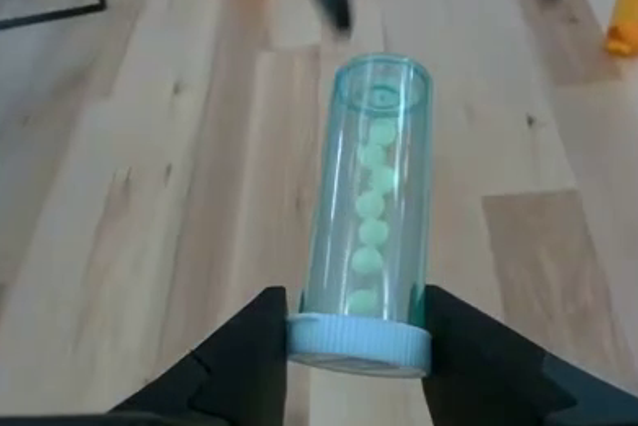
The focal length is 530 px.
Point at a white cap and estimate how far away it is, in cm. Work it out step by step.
Pixel: (354, 345)
Endpoints: (289, 337), (430, 353)
Apparent size = sqrt((430 - 289)^2 + (353 - 337)^2) = 142 px
Real size: about 2.4 cm
Distance = focal length * real size / apparent size = 530 * 2.4 / 142 = 9.0 cm
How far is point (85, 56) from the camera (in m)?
0.42
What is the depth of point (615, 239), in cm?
24.4
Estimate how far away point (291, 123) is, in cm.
33.2
